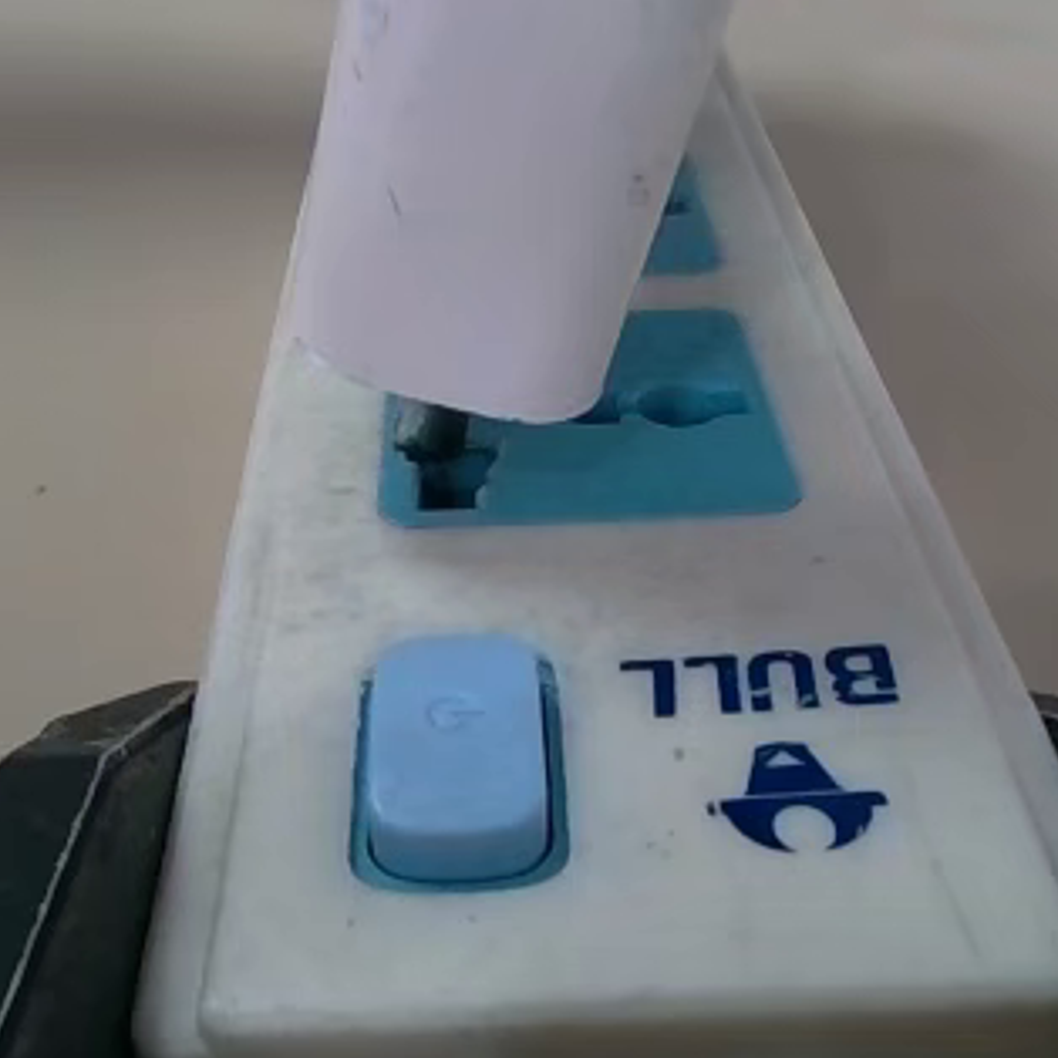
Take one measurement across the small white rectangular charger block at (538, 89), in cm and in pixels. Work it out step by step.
Actual span ~ 2.2 cm
Edges: (334, 53), (695, 117)
Span in pixels = sqrt((695 - 334)**2 + (117 - 53)**2) = 367 px
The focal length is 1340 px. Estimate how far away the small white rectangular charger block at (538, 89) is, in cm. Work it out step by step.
Distance from the camera = focal length * actual span / span in pixels = 1340 * 2.2 / 367 = 8.0 cm
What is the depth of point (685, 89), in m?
0.078
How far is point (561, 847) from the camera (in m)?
0.074
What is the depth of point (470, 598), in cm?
9.0
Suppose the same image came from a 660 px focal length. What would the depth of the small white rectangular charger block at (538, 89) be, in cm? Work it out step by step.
Distance from the camera = focal length * actual span / span in pixels = 660 * 2.2 / 367 = 4.0 cm
